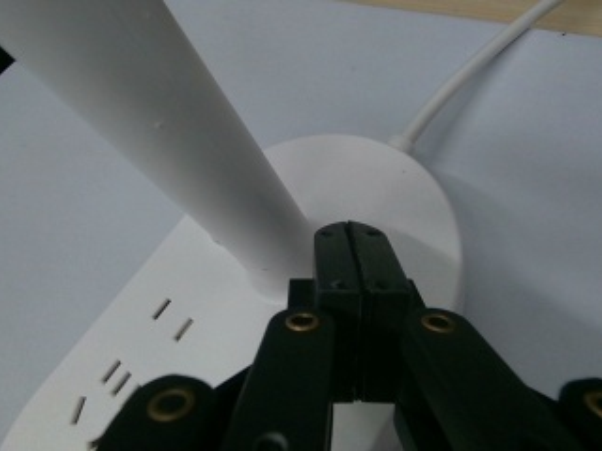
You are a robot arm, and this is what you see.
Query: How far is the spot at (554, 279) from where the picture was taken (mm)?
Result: Its depth is about 126 mm.
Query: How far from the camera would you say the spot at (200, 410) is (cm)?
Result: Looks like 5.2 cm.
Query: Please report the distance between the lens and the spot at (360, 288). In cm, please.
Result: 7.2 cm, roughly.
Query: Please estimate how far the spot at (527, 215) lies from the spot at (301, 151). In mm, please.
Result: Looks like 81 mm.
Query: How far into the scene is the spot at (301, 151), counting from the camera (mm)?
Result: It's 148 mm away.
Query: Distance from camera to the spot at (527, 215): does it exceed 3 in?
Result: Yes
